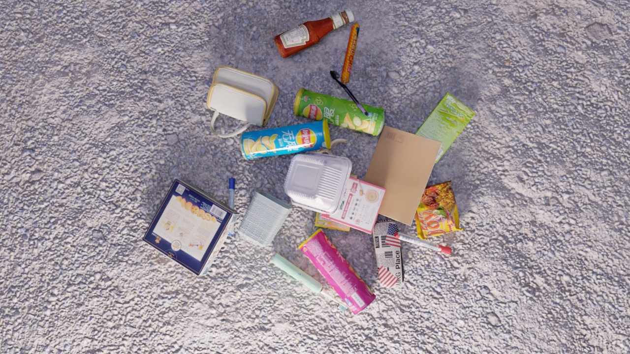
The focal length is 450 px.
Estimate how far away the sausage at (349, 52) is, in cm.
113.6
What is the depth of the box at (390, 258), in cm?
109.1
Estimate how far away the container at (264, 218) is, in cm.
109.9
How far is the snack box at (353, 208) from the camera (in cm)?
107.0
